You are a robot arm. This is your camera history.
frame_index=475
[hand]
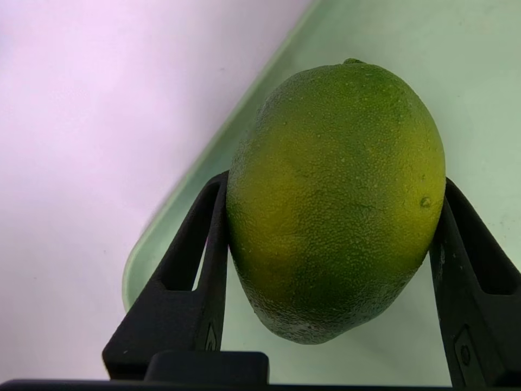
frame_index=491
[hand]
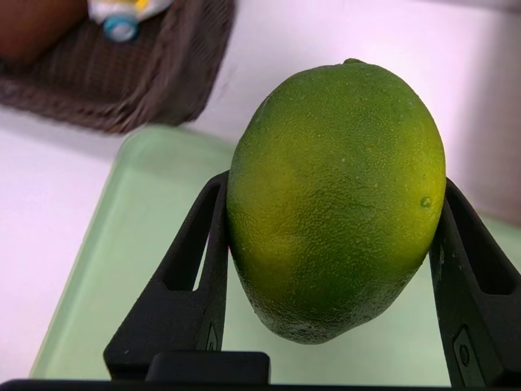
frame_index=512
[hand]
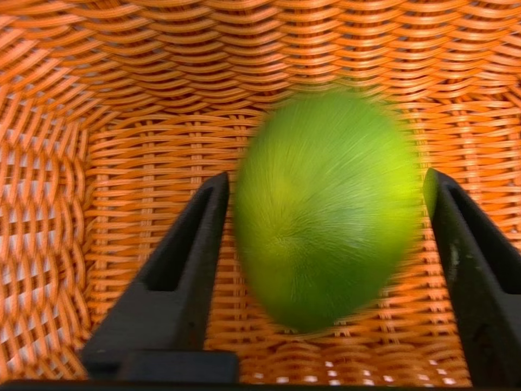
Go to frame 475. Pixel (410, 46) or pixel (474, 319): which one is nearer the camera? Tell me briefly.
Going with pixel (474, 319).
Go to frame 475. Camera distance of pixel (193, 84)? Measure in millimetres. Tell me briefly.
168 mm from the camera.
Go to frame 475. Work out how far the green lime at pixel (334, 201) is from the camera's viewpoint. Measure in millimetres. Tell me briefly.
Approximately 84 mm.
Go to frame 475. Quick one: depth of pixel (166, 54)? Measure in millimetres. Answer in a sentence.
That's 170 mm.
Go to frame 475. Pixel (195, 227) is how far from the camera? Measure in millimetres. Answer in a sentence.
It's about 106 mm away.
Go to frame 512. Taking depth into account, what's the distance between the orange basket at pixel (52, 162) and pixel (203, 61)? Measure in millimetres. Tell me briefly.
Close to 91 mm.
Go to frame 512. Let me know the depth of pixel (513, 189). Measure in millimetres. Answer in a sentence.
It's roughly 166 mm from the lens.
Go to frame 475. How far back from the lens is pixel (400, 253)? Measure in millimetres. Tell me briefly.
86 mm.
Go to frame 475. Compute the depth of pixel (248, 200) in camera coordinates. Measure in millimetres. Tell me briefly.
Roughly 96 mm from the viewpoint.
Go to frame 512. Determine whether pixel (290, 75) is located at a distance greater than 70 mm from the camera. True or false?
true
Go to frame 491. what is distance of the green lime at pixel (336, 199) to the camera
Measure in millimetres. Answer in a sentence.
It's roughly 82 mm from the lens.
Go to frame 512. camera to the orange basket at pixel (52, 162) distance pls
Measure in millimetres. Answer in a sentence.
The depth is 180 mm.
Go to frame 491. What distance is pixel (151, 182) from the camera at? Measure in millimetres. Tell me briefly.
Close to 316 mm.
